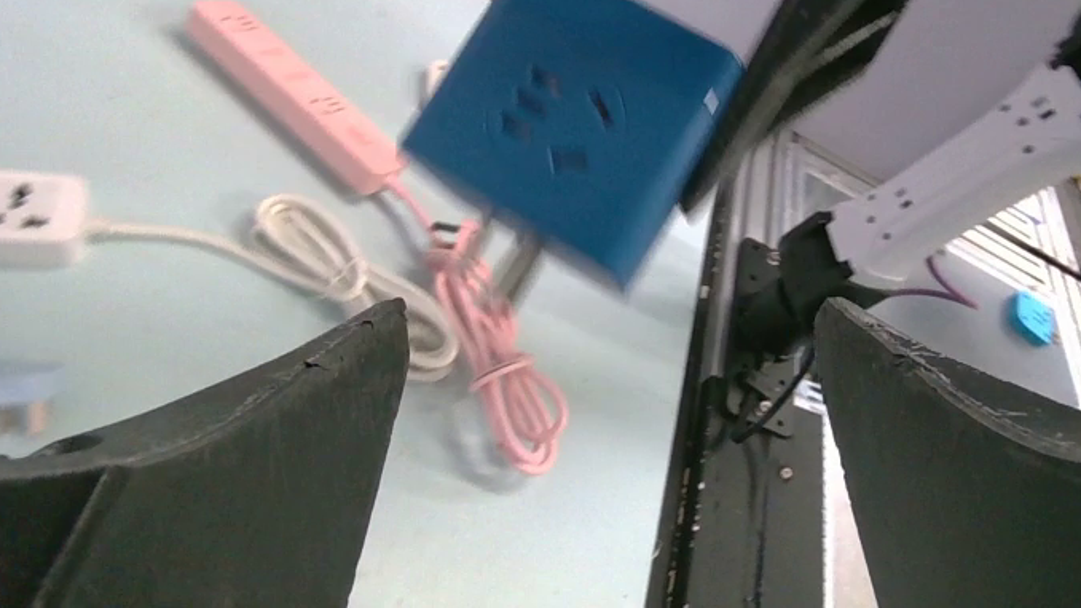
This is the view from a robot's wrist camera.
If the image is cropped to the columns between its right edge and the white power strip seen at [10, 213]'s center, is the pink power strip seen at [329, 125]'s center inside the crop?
yes

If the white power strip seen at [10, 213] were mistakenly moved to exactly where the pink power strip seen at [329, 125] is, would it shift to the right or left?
right

